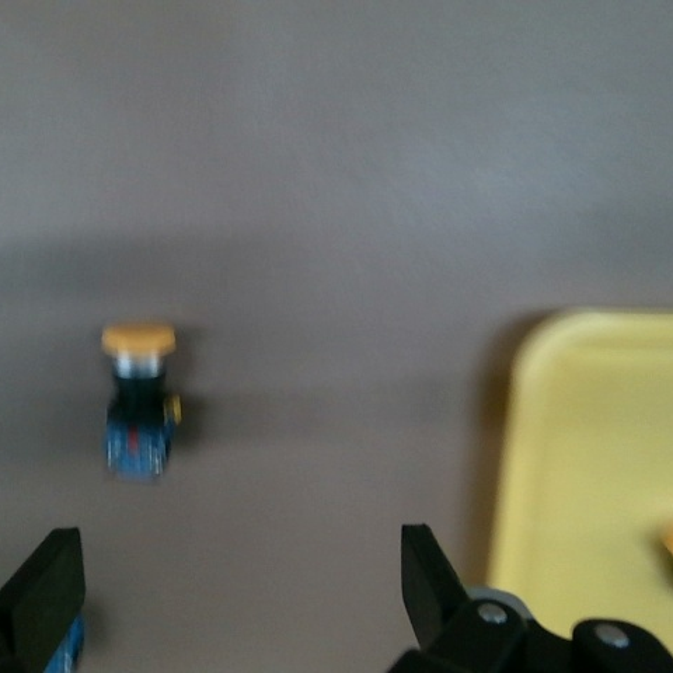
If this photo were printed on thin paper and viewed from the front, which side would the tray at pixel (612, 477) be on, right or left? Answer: Right.
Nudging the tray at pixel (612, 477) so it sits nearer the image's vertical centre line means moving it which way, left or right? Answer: Left.
